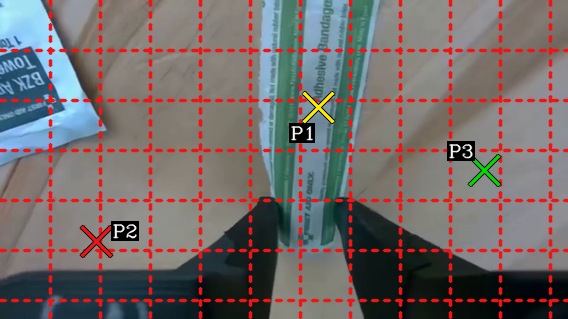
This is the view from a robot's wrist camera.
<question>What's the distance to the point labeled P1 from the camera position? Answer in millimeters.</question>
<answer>roughly 86 mm</answer>
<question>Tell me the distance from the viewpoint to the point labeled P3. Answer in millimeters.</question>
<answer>roughly 85 mm</answer>
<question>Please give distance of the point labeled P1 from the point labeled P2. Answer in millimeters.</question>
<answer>roughly 87 mm</answer>
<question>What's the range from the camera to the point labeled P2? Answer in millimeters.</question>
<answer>roughly 97 mm</answer>
